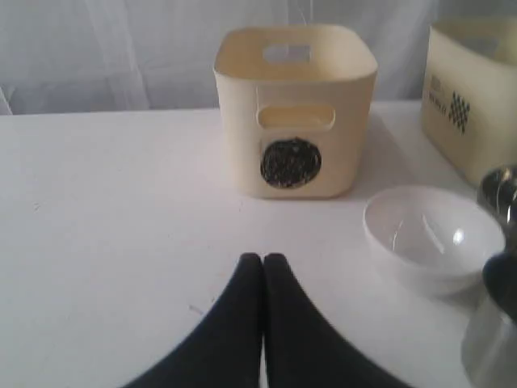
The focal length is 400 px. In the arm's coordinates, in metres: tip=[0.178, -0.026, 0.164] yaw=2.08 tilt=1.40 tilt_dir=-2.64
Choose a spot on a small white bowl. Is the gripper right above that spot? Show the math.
Small white bowl: pixel (431, 234)
Going straight down, the gripper lands: below the picture
Error right in the picture ~ 0.173 m
Error up in the picture ~ 0.224 m
Picture right, in the arm's axes = (cos(yaw), sin(yaw)) = (cos(2.08), sin(2.08)) = (-0.487, 0.873)
Picture up, in the arm's axes = (-sin(yaw), cos(yaw)) = (-0.873, -0.487)
Move = error right * picture right + error up * picture up = 0.173 * (-0.487, 0.873) + 0.224 * (-0.873, -0.487) = (-0.280, 0.042) m
Target = tip + move = (0.178, -0.026) + (-0.280, 0.042) = (-0.102, 0.016) m
Distance to move = sqrt((-0.280)**2 + 0.042**2) = 0.283 m
Lined up (within 0.02 m)? 0.283 >= 0.02, so no
